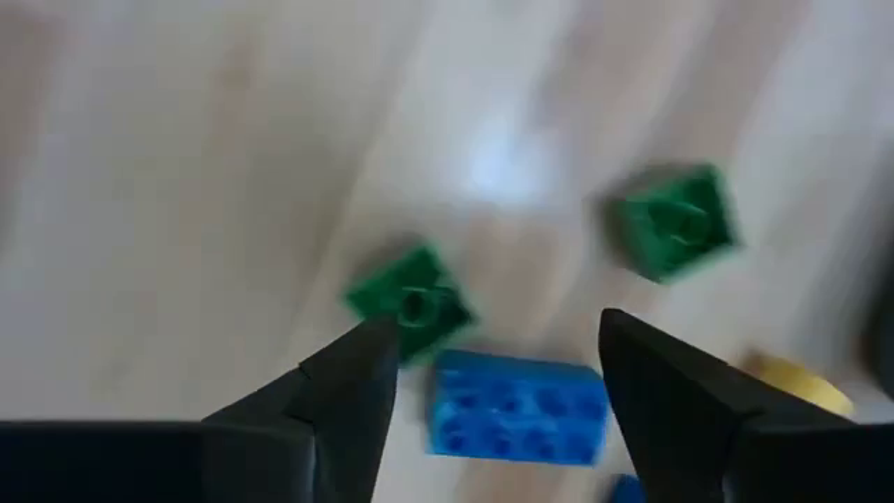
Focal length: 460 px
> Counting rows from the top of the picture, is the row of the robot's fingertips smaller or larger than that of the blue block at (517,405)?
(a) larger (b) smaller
b
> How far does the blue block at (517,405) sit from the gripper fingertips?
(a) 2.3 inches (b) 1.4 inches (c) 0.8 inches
a
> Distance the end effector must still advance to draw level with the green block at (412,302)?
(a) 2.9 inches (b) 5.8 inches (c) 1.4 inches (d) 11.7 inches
c
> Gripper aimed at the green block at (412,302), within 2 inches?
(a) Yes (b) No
a
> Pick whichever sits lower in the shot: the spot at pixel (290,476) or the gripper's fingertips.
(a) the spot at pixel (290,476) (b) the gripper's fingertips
a
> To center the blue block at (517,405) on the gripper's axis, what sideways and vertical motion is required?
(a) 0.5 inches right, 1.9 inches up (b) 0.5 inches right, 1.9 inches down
b
